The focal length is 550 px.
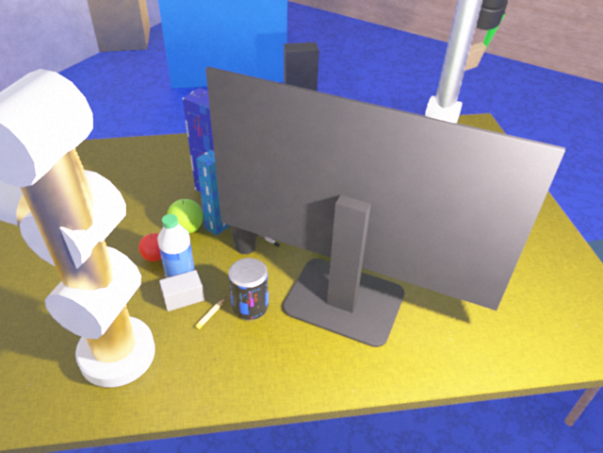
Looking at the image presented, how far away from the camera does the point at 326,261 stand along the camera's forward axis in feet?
3.958

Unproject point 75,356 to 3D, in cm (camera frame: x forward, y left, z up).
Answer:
(102.6, 42.6, -24.5)

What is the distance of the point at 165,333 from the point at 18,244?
447mm

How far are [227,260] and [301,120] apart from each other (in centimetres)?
44.2

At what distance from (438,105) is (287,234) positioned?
0.507 metres

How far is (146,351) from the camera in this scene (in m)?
0.997

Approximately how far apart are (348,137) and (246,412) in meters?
0.502

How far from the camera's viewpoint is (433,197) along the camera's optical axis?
34.63 inches

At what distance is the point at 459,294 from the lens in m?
0.992

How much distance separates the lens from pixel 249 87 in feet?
2.910

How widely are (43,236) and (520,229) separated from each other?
709 mm

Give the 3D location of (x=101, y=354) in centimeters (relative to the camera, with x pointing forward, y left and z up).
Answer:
(95.8, 35.3, -22.5)

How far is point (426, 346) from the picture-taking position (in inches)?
41.83

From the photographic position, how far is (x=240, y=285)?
1024 millimetres

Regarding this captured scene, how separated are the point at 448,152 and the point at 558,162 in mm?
148

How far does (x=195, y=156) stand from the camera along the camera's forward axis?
1.311 meters

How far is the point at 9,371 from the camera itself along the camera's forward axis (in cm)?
99.8

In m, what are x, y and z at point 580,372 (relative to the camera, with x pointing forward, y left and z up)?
(1.031, -0.518, -0.270)
